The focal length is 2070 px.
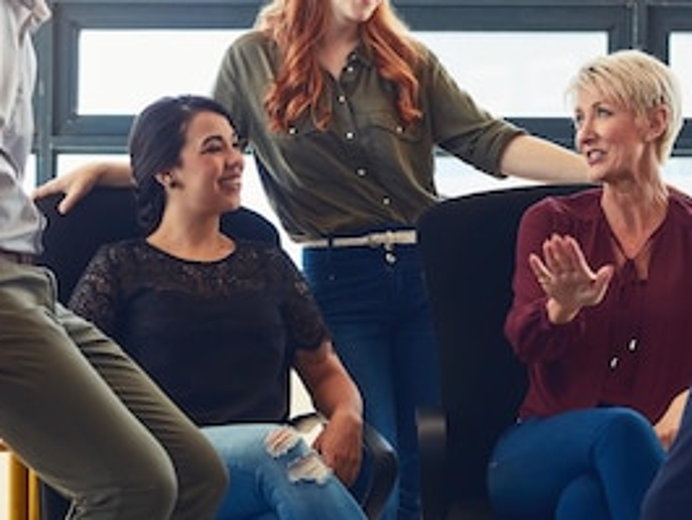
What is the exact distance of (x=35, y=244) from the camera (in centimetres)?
282

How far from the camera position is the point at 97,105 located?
5.30 m

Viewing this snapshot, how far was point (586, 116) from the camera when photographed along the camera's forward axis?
316cm

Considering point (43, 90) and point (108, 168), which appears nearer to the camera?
point (108, 168)

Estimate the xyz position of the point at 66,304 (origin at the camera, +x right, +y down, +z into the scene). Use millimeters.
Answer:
(-446, 71, 3307)

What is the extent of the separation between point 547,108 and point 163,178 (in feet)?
7.29

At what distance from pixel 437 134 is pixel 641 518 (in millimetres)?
1370

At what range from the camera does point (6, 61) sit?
2787 mm

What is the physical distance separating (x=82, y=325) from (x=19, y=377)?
30 cm

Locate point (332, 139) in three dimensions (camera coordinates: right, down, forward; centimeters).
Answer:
(-2, -20, 352)

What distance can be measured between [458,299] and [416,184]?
50 cm

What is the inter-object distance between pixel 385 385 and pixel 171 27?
2071mm

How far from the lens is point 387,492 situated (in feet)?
10.4

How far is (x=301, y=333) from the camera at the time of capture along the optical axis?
10.8ft

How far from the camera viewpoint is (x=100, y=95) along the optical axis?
209 inches

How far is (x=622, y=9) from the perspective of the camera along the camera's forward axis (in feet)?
17.5

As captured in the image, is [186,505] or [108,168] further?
[108,168]

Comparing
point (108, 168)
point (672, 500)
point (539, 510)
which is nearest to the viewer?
point (672, 500)

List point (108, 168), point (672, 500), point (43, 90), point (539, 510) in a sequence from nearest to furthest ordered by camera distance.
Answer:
point (672, 500), point (539, 510), point (108, 168), point (43, 90)

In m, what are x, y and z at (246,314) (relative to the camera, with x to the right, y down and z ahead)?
(-0.16, 0.09, 3.24)

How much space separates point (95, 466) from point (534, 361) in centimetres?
72

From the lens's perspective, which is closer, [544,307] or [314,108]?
[544,307]

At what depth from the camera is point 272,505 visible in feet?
9.70
